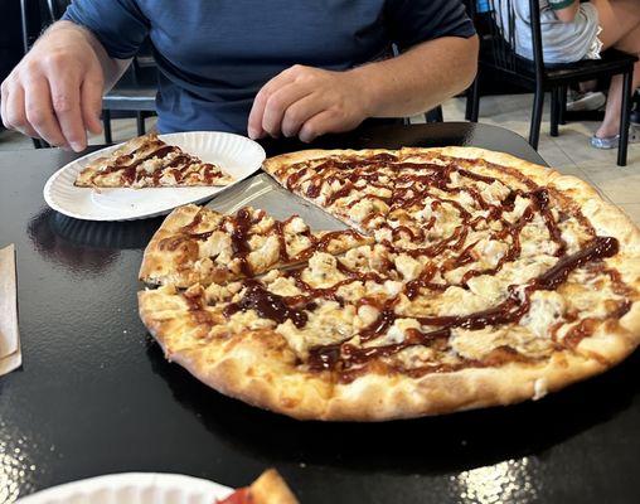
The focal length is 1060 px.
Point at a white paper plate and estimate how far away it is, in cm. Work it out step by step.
Location: (153, 199)
Edges: (52, 207), (263, 151)
Apparent size = √((263 - 52)² + (207 - 151)²) = 218 px
True size ≈ 22.6 cm
Depth = focal length × true size / apparent size = 1060 × 22.6 / 218 = 109.9 cm
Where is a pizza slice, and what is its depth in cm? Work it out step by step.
Location: (233, 245)
Edges: (145, 252), (367, 237)
Apparent size = √((367 - 145)² + (252 - 237)²) = 223 px
True size ≈ 20.7 cm
Depth = focal length × true size / apparent size = 1060 × 20.7 / 223 = 98.4 cm
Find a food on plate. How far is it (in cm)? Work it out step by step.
Location: (150, 168)
Edges: (85, 168), (232, 178)
Apparent size = √((232 - 85)² + (178 - 168)²) = 147 px
True size ≈ 15.8 cm
Depth = focal length × true size / apparent size = 1060 × 15.8 / 147 = 113.9 cm
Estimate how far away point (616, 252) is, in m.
0.94
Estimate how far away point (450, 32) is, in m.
1.36
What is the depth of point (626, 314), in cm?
84.6
